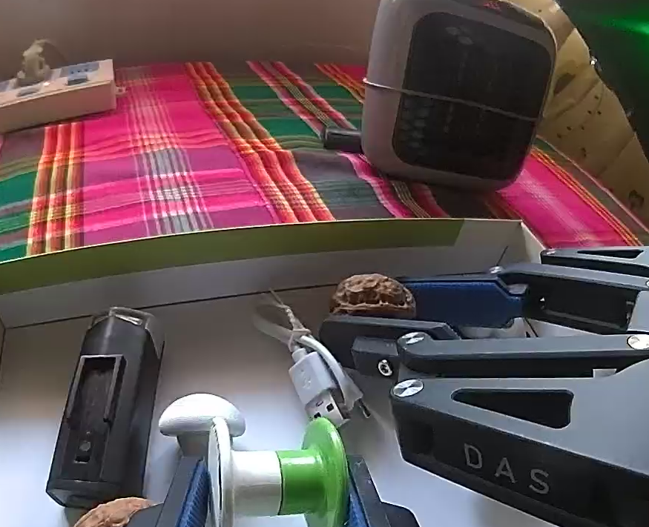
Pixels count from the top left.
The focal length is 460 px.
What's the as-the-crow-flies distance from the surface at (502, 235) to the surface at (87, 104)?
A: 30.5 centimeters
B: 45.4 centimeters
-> A
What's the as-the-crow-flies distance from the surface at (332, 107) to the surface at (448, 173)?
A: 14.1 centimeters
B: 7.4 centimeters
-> A
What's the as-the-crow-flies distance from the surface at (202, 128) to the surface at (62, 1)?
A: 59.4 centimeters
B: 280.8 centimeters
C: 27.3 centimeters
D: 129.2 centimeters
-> C
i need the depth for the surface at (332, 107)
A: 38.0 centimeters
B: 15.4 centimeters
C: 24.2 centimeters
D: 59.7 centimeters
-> A
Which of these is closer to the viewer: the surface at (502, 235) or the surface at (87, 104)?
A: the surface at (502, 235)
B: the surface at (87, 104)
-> A
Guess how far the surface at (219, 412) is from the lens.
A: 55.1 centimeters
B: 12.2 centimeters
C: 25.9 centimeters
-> B
